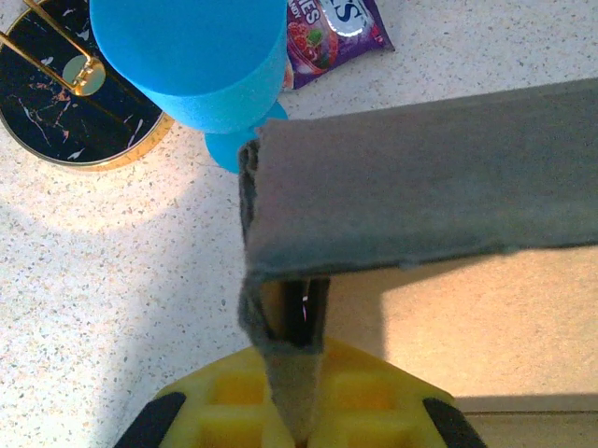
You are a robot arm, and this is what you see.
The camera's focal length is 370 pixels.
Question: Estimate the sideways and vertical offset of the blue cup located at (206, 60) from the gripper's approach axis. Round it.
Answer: 0.04 m to the left, then 0.06 m up

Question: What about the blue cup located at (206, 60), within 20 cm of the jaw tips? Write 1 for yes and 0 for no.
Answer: 1

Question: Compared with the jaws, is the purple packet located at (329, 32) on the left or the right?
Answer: right

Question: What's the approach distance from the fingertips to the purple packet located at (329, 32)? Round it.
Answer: 0.26 m

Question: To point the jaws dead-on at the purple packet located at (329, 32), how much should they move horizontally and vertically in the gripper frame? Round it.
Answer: 0.02 m to the right, then 0.08 m up

